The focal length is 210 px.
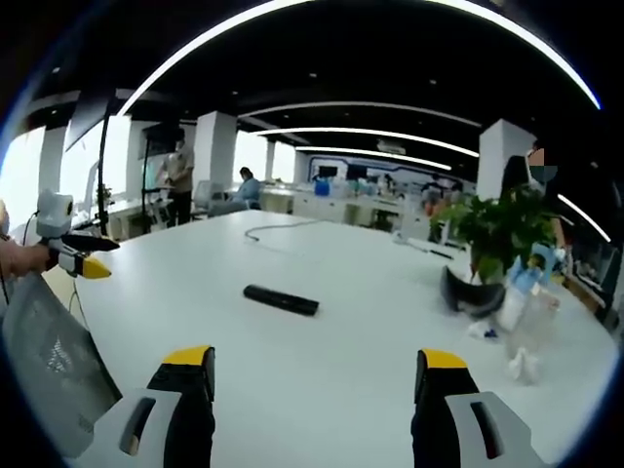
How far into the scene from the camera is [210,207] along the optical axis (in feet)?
8.509

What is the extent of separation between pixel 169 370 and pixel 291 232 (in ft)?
2.650

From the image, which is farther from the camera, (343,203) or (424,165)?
(424,165)

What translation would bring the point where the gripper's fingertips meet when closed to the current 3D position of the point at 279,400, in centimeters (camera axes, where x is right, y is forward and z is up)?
(-4.9, 6.1, -11.5)

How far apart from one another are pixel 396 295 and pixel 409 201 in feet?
9.423

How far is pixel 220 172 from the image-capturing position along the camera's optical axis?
3.502 metres

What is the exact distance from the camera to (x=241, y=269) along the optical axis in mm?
495

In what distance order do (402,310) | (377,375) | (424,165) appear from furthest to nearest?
(424,165)
(402,310)
(377,375)

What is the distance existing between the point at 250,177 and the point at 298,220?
192.1 cm

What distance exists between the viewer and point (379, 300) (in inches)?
16.44

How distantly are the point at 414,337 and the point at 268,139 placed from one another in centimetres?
558.2

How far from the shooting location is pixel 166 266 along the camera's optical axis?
1.472 ft

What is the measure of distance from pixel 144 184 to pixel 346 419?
6.921 feet

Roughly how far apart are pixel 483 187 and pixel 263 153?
4877 millimetres

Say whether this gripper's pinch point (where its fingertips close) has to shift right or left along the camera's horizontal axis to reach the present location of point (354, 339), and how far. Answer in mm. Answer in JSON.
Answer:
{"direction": "right", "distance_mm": 55}

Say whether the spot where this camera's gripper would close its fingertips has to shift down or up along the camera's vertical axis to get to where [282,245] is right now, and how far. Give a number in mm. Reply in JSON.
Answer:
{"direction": "up", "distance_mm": 74}

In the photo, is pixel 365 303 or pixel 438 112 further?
pixel 438 112

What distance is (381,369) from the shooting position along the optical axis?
243 mm

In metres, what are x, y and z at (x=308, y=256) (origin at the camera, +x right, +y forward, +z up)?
(-0.012, 0.619, -0.019)

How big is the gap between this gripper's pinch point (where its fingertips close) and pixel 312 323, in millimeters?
217

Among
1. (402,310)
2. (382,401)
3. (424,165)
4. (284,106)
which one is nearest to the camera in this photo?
(382,401)

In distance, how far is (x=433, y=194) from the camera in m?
2.674

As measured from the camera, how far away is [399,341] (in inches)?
11.66

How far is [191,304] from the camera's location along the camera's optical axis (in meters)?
0.332

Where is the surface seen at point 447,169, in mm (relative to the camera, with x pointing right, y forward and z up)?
(3486, 4225, 2114)

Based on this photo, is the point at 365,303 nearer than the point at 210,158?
Yes

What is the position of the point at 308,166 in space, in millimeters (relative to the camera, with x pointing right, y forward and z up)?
(-101, 5113, 2217)
